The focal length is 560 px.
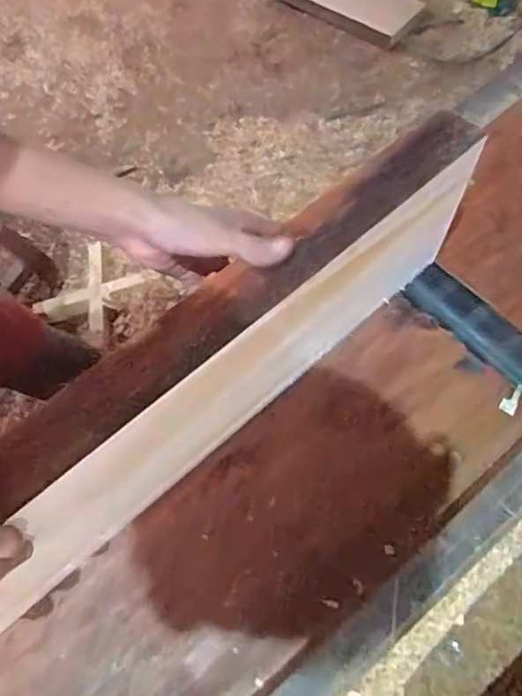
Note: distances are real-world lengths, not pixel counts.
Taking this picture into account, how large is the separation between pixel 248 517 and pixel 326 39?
182.9 cm

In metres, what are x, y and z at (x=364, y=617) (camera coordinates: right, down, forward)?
(0.073, 0.192, 0.429)

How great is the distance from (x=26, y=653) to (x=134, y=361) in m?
0.301

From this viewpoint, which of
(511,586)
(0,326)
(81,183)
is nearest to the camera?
(81,183)

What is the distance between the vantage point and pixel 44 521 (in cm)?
41.4

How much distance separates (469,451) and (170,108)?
61.59 inches

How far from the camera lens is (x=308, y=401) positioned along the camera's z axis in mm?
599

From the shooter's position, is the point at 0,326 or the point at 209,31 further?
the point at 209,31

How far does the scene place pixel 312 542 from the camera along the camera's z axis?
545mm

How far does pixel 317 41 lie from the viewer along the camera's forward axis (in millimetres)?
1887

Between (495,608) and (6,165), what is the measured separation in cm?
104.5

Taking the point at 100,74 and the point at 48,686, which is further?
the point at 100,74

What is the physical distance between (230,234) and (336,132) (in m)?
1.430

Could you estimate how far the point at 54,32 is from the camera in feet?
6.332

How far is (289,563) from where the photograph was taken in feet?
1.765

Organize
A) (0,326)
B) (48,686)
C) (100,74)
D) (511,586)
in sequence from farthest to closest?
(100,74) → (511,586) → (0,326) → (48,686)

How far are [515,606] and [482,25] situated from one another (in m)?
1.684

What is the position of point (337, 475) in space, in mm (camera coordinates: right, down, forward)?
(74, 124, 572)

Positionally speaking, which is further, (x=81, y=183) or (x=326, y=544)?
(x=326, y=544)

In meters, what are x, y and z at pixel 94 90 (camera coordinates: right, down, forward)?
(-0.562, -0.870, 1.801)

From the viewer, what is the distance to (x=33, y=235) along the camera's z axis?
1522mm

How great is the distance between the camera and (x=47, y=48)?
190.3 centimetres

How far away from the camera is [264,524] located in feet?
1.808
